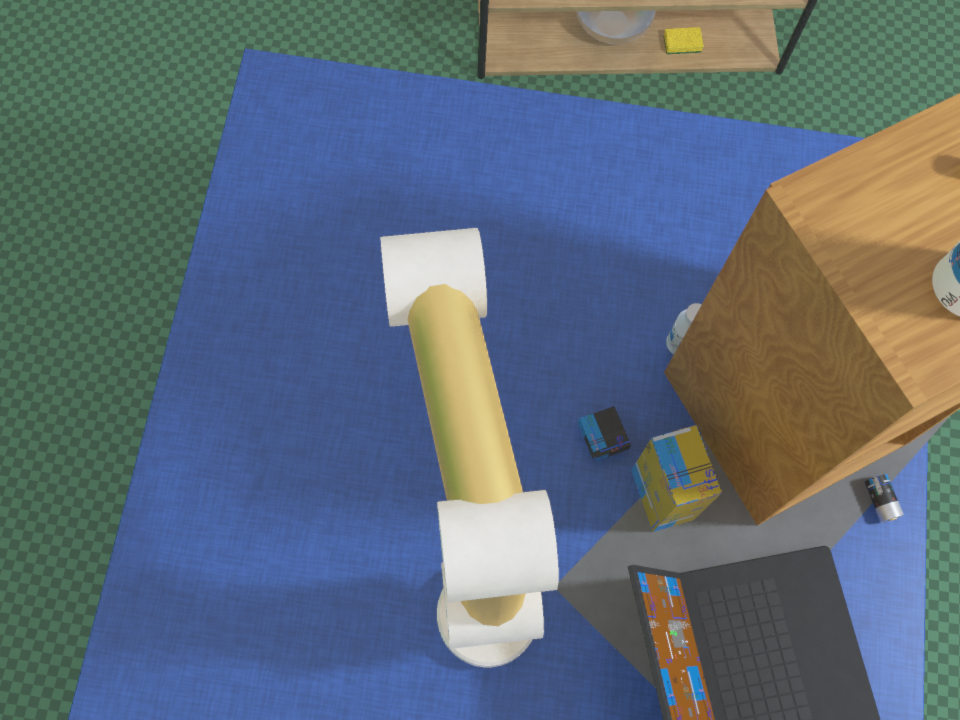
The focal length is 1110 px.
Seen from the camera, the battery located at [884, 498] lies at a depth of 1.55 meters.
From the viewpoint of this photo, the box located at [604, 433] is 1.58 meters away.
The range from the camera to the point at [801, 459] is 1.32 meters.
